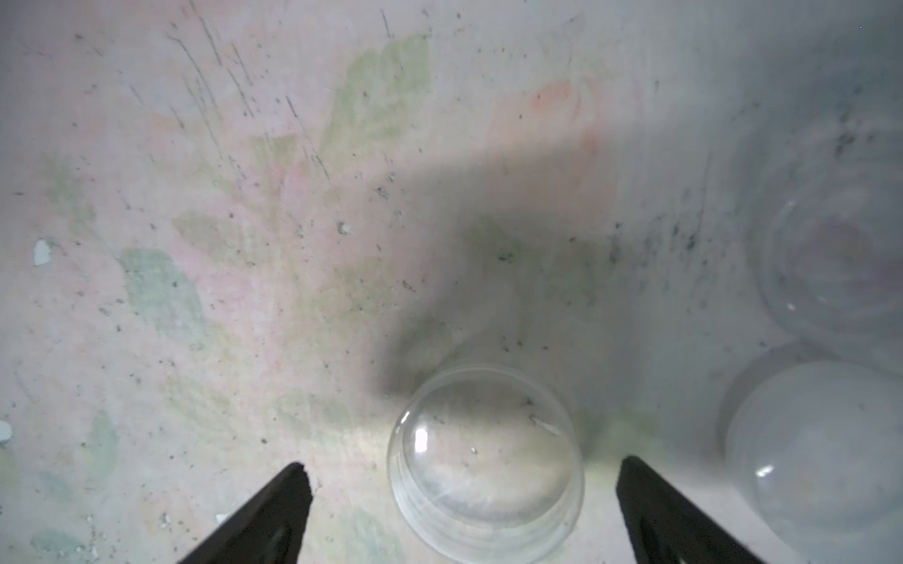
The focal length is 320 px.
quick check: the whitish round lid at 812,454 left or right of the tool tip Right
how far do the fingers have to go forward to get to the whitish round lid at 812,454 0.7 cm
